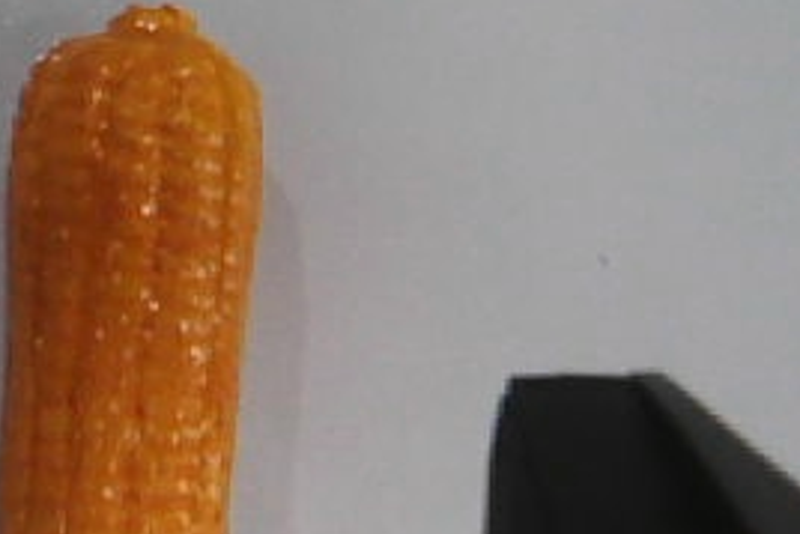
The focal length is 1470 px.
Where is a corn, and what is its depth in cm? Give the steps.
Pixel: (138, 120)
Edges: (5, 420), (235, 430)
Size in pixels = sqrt((235 - 5)**2 + (430 - 420)**2) = 230 px
Physical size ~ 3.8 cm
Distance = focal length * physical size / size in pixels = 1470 * 3.8 / 230 = 24.3 cm
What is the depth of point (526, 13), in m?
0.30
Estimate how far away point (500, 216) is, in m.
0.29
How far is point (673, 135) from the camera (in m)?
0.30
